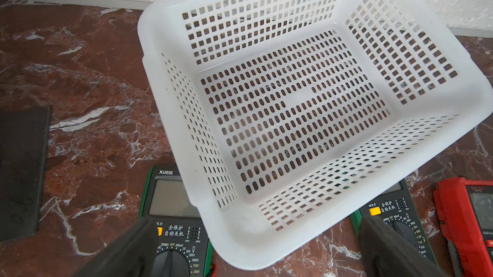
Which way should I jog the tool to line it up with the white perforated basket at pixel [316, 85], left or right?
right
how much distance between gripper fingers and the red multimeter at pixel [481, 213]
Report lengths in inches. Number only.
12.7
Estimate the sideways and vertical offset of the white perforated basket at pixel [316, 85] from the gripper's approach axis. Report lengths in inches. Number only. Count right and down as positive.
3.7, 1.2
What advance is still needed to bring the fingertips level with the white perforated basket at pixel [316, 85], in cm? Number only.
25.1
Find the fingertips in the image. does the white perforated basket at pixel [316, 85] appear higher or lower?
higher
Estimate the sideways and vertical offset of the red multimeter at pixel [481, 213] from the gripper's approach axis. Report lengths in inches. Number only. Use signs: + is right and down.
10.7, 5.3
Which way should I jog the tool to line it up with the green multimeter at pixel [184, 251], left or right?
left
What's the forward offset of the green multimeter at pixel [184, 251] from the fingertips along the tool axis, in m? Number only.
0.070
